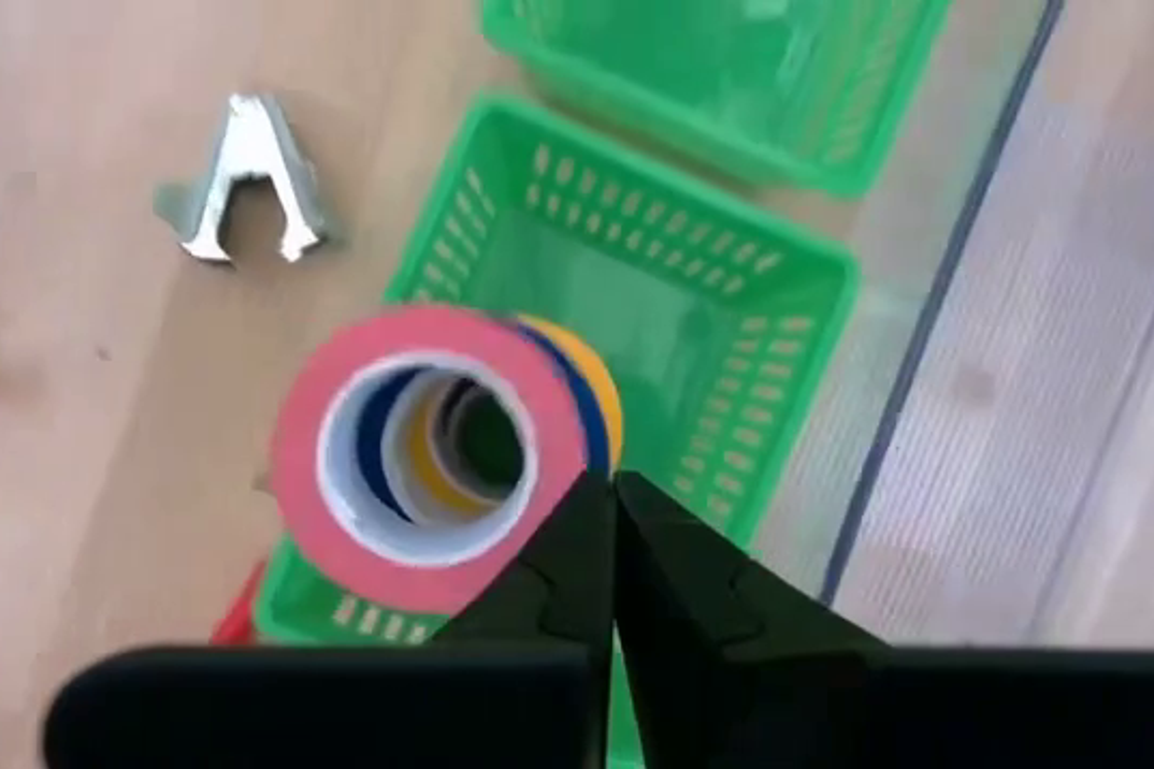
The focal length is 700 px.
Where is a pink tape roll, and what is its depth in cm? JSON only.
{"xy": [420, 568], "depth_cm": 13.4}
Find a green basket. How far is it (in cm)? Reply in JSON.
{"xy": [763, 84], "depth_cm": 23.6}
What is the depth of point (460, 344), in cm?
13.3
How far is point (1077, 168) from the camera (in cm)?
24.3
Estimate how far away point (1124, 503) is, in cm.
24.7
